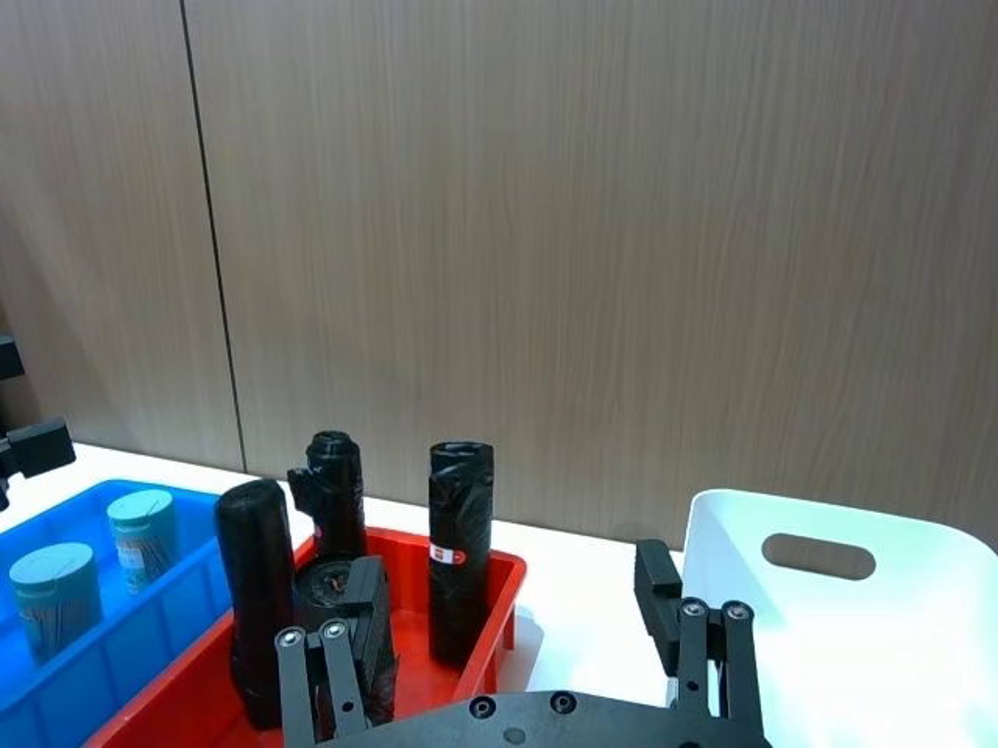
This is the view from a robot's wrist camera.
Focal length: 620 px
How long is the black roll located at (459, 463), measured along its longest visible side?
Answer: Best guess, 16.6 cm.
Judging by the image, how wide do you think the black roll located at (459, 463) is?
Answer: I'd say 4.0 cm.
